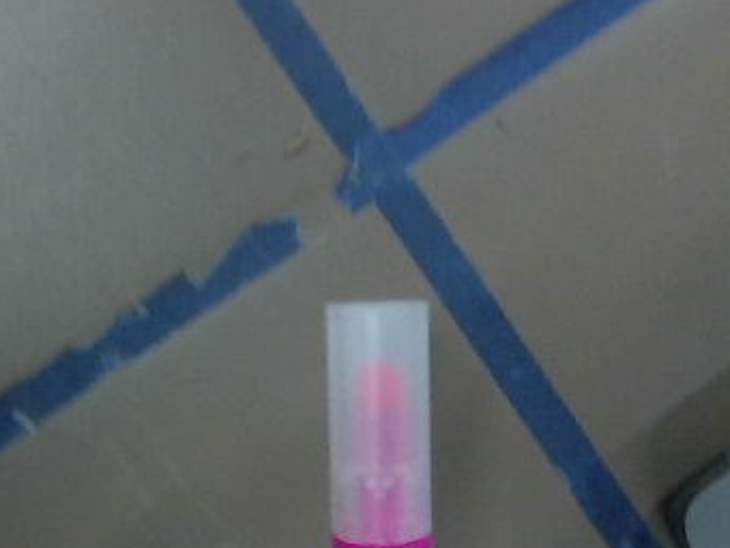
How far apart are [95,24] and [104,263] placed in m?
0.048

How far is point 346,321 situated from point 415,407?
0.057 feet

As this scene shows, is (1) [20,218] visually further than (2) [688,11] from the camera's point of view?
No

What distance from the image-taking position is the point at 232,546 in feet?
0.687

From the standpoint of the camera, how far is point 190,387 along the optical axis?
208mm

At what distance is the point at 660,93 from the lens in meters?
0.227

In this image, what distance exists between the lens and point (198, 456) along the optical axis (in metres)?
0.208

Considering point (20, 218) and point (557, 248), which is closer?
point (20, 218)

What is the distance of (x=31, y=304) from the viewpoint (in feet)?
0.665

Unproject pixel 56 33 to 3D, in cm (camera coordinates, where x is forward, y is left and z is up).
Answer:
(20.4, 6.3, 4.9)

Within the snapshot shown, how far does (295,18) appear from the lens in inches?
8.38

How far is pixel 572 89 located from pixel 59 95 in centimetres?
10.9

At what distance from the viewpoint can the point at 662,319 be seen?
22.7 cm

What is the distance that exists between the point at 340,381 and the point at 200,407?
0.061 metres

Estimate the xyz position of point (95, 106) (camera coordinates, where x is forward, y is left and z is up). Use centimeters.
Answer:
(20.5, 5.5, 3.4)

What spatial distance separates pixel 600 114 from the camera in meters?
0.224

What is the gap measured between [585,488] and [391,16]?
0.366 ft

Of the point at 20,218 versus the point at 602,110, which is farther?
the point at 602,110

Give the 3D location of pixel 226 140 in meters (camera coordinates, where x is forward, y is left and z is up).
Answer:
(0.210, 0.029, 0.028)

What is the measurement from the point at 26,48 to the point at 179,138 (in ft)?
0.115

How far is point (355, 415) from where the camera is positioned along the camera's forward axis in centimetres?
15.4
